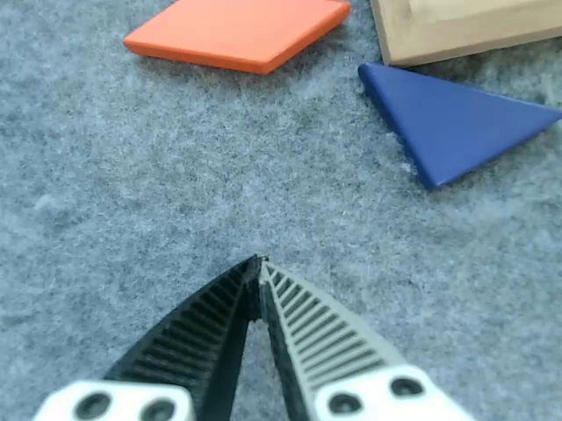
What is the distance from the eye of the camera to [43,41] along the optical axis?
14.0 cm

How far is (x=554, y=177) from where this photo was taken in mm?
125

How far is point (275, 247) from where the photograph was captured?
0.13 m

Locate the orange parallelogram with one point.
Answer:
[236,31]

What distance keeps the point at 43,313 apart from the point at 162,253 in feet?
0.15

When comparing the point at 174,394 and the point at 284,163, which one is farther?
the point at 284,163

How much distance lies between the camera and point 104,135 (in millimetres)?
138

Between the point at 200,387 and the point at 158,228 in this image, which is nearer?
the point at 200,387

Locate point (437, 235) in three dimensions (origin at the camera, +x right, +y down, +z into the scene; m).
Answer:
(0.050, 0.008, 0.126)

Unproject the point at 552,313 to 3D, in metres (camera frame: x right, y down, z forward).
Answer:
(0.084, 0.031, 0.122)

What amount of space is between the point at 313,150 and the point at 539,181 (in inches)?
2.82

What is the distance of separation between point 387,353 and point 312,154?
0.228 feet

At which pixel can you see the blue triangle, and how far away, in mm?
(457, 119), 120 mm

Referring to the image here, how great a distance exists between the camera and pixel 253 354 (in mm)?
130

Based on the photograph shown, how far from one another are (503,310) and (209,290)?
9.0 cm

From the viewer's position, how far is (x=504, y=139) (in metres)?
0.12

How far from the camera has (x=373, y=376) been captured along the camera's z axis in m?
0.07

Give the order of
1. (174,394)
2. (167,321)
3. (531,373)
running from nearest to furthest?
(174,394), (167,321), (531,373)

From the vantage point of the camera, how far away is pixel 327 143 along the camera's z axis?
131mm
